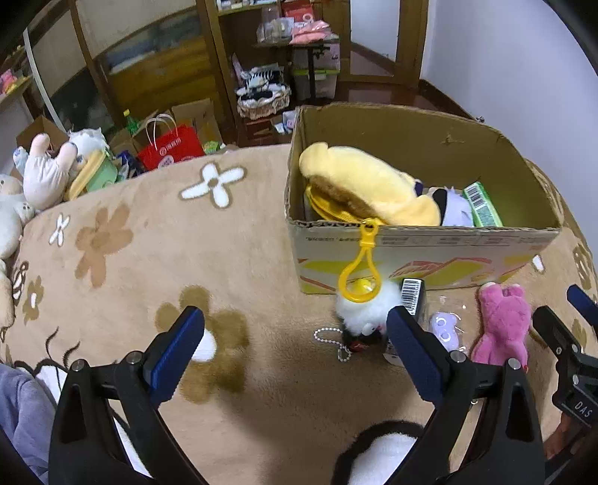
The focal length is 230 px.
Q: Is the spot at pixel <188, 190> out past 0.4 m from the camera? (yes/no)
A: No
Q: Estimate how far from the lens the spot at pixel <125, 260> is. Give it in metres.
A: 0.246 m
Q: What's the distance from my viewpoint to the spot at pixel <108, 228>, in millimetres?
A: 282 mm
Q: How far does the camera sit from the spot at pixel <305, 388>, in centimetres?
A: 16.5 cm
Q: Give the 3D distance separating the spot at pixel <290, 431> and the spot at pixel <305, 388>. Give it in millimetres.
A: 43 mm
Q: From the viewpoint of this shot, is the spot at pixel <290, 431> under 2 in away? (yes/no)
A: No
